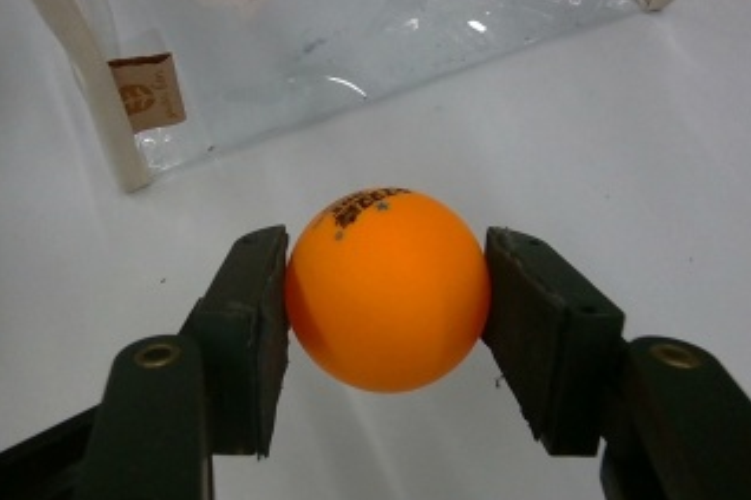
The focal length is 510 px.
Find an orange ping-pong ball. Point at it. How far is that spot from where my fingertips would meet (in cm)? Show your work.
Where the fingertips would meet: pixel (384, 277), depth ≈ 11.2 cm
Orange ping-pong ball: pixel (388, 288), depth ≈ 7.2 cm
Forward = object depth − fingertip depth = 7.2 − 11.2 = -4.0 cm
Right of the fingertips ≈ -0.3 cm
Down from the fingertips ≈ -0.1 cm
Total distance = √(forward² + right² + down²) = √((-4.0)² + (-0.3)² + (-0.1)²) = 4.0 cm
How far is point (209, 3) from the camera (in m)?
0.222
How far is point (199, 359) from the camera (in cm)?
6.7
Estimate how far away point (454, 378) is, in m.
0.166
